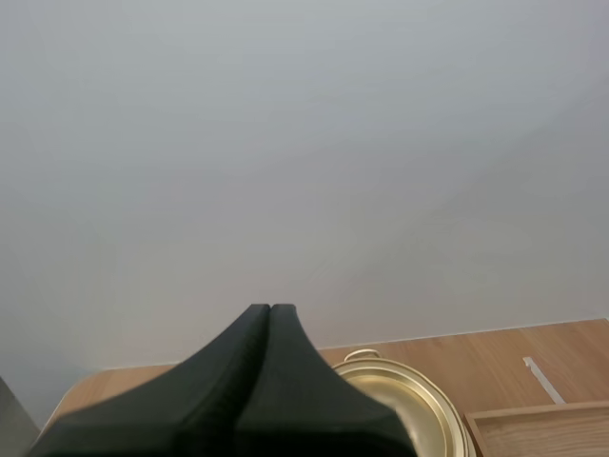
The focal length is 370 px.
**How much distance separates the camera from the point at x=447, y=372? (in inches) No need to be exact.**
About 20 inches

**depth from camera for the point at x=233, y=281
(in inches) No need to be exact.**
About 20 inches

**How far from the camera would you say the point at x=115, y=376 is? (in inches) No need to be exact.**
About 22 inches

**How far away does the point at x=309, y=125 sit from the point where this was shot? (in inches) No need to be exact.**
About 16 inches

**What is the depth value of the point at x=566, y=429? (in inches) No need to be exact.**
About 16 inches

